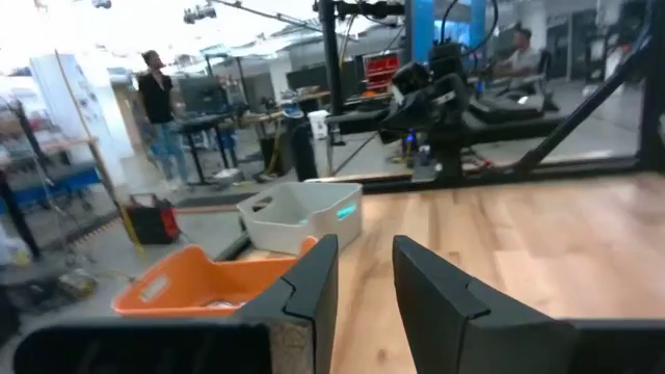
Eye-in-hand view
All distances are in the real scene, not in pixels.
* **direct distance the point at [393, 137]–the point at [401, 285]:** 55.1 cm
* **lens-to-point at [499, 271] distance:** 41.5 cm
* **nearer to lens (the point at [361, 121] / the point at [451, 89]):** the point at [451, 89]
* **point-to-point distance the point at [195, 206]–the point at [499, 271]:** 400.8 cm
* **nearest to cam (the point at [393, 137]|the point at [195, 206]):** the point at [393, 137]
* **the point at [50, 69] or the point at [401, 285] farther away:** the point at [50, 69]
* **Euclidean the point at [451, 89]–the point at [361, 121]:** 63.1 cm
